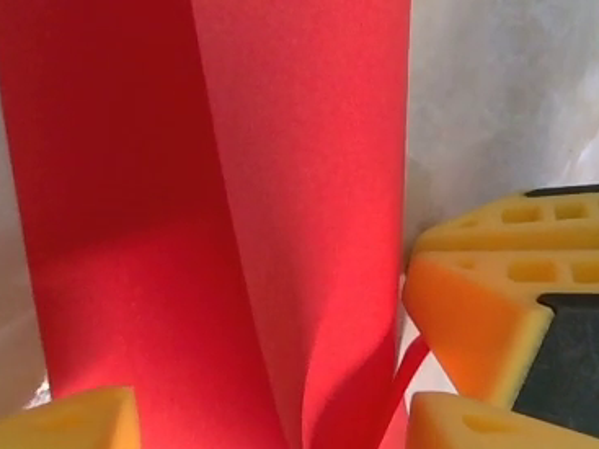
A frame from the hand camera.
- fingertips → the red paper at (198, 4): 63mm
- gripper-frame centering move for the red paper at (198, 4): 12mm to the left / 54mm up
